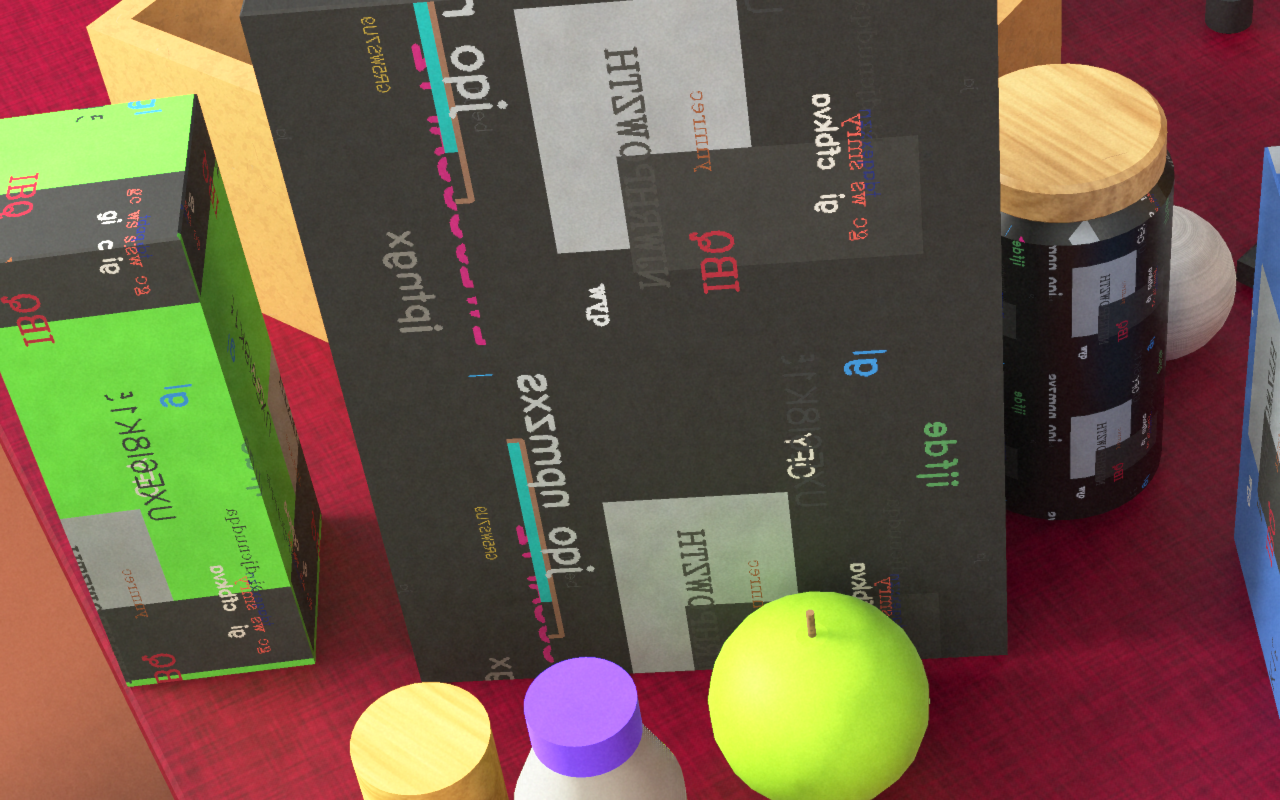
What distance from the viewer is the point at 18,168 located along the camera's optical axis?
0.73m

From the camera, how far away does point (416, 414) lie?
73.3 centimetres

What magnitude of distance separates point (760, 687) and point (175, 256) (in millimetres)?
214

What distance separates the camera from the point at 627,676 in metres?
0.65

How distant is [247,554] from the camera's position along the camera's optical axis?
794 millimetres

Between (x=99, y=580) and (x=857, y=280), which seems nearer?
(x=857, y=280)

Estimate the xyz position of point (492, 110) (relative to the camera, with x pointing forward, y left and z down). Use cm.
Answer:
(65.3, 3.9, -7.7)

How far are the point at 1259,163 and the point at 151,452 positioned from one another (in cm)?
46.1

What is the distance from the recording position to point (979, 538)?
2.504ft

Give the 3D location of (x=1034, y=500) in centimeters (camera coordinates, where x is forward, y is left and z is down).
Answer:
(83.1, -13.4, 3.4)

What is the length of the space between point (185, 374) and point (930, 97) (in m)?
0.24

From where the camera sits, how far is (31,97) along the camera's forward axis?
3.597ft

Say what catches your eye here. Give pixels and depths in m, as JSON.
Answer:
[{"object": "box", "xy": [155, 391], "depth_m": 0.743}]

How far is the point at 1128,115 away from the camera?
29.93 inches

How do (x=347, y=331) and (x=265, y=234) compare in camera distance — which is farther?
(x=265, y=234)

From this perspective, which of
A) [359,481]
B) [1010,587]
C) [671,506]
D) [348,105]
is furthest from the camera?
[359,481]

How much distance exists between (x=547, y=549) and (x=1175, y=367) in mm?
259

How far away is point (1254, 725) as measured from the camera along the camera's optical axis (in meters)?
0.77
